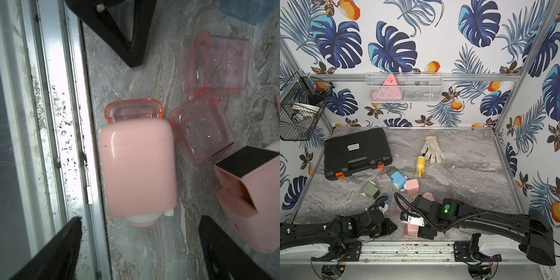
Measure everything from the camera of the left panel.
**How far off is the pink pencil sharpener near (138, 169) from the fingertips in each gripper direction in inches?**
left by 0.2, up by 0.6, forward by 1.3

